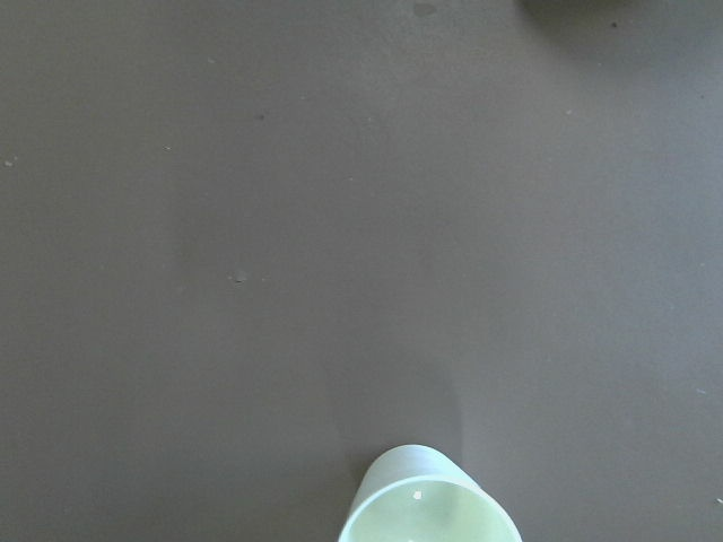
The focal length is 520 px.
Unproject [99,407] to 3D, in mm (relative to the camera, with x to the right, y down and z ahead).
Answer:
(-147, 77, 292)

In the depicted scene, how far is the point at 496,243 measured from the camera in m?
0.30

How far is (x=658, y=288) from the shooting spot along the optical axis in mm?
295

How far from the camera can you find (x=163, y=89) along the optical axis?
300 mm

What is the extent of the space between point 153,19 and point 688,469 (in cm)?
39.8

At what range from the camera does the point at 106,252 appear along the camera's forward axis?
0.971ft

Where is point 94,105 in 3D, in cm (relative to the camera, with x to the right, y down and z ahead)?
(-15.4, -9.4, 30.0)

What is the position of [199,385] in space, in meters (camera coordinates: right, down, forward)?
(-0.092, 0.065, 0.292)

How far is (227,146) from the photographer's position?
0.30m

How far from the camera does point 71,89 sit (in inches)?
11.82

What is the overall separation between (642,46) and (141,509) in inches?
15.26

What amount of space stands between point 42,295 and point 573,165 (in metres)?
0.31

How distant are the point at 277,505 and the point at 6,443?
0.16m

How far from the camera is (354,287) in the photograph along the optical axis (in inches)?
11.62

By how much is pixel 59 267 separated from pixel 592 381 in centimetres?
30.7

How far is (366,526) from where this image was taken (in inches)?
11.24

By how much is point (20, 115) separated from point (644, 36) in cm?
36.3

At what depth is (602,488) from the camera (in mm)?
290
